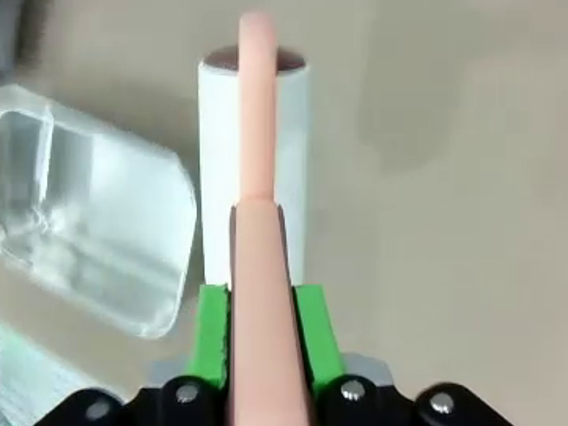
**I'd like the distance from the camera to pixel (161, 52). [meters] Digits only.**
0.383

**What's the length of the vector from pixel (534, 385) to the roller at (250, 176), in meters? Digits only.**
0.279

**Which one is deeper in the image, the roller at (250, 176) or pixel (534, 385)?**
pixel (534, 385)

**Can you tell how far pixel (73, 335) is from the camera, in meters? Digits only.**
0.490

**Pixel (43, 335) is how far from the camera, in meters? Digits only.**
0.506

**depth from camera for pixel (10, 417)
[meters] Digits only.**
0.806

